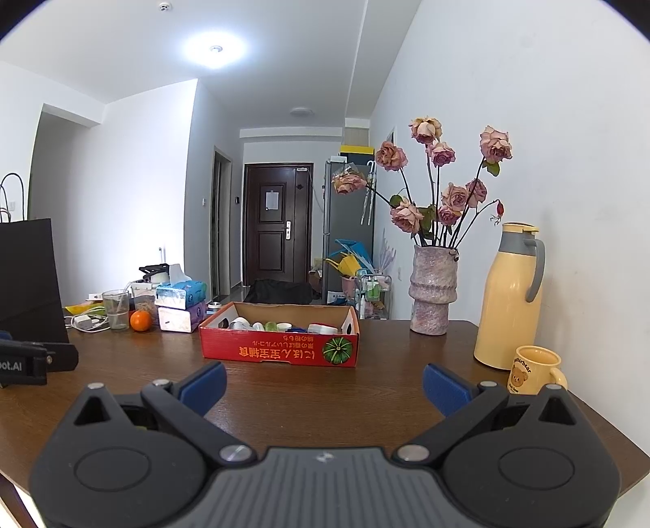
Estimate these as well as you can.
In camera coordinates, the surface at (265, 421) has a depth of 0.4 m.
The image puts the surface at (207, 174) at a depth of 3.3 m.
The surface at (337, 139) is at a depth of 4.5 m.
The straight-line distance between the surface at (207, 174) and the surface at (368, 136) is 2.1 m.
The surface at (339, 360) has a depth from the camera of 0.6 m.
